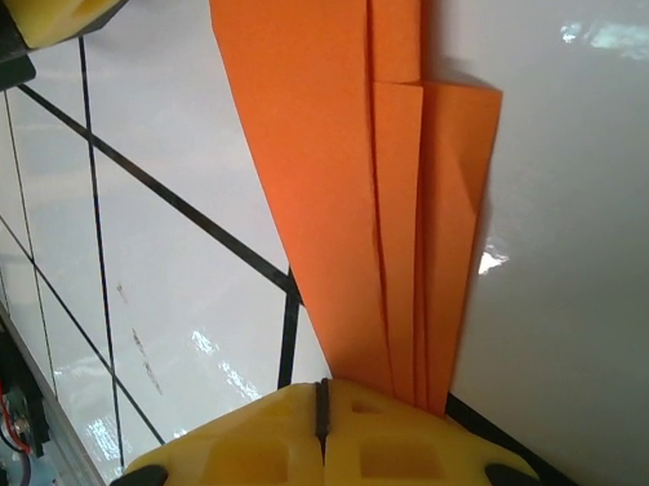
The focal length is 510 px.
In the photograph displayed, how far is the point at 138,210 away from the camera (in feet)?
0.47

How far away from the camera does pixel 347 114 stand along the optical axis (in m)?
0.07

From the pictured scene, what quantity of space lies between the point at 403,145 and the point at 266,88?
0.093 ft

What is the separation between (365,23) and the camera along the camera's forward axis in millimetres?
66

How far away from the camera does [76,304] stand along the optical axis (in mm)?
222

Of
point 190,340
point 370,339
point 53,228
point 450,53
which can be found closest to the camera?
point 450,53

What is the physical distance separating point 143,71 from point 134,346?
0.10 metres

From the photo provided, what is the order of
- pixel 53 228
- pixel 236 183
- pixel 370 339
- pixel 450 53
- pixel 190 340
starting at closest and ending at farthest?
pixel 450 53
pixel 370 339
pixel 236 183
pixel 190 340
pixel 53 228

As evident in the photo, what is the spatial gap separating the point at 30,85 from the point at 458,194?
19.0 cm

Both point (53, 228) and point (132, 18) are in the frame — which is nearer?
point (132, 18)

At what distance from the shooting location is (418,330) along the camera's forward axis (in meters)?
0.08

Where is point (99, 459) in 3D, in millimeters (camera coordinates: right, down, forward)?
(-118, 114, 268)

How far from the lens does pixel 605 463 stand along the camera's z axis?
0.06 meters

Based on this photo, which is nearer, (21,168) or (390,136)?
(390,136)

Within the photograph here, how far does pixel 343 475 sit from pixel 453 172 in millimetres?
40

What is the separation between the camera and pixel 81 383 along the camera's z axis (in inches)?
10.00

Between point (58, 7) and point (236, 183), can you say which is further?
point (236, 183)

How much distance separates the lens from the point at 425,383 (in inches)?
3.08

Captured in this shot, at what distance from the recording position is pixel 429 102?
0.06 metres

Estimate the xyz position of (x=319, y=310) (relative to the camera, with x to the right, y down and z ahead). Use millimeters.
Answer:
(-1, 12, 91)

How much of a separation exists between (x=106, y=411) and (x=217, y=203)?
0.541 ft

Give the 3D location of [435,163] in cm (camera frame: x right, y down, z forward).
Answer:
(1.4, -1.0, 6.6)

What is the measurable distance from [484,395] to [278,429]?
0.03m
